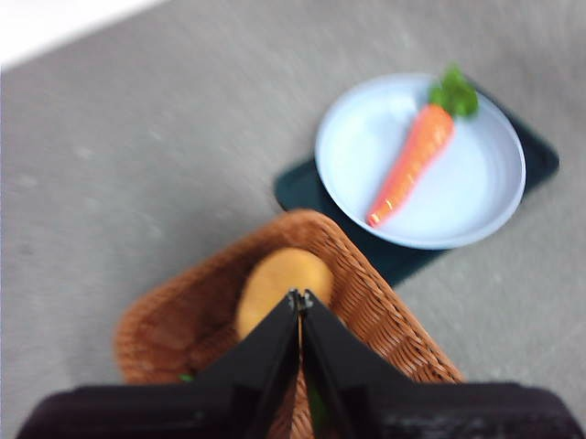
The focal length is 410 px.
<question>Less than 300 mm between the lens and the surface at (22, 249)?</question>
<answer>No</answer>
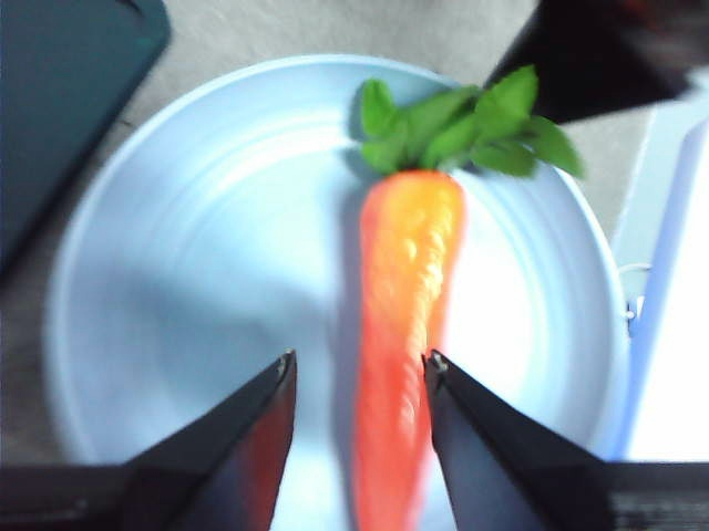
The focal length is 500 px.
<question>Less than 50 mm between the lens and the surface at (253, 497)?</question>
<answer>No</answer>
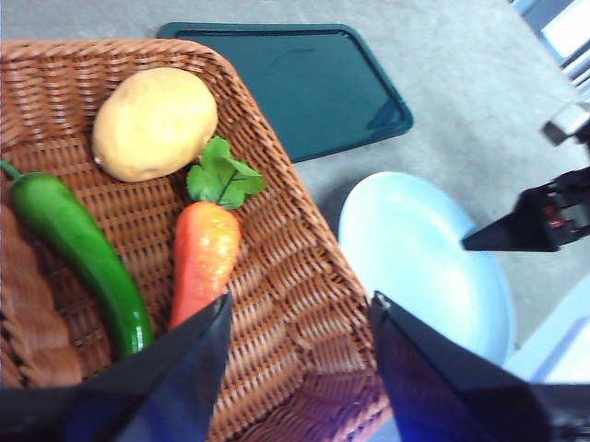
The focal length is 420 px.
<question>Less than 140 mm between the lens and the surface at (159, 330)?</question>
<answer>No</answer>
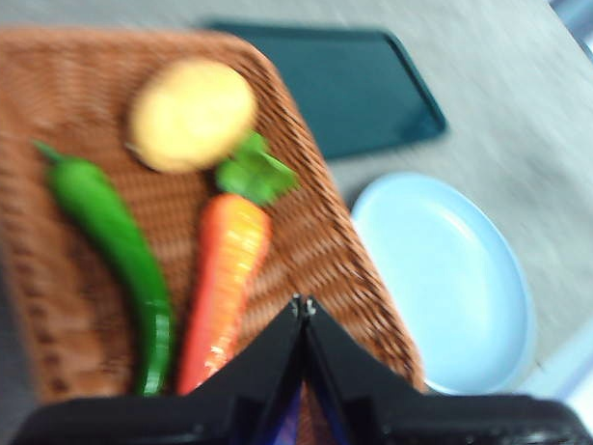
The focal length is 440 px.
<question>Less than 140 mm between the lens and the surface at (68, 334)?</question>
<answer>No</answer>
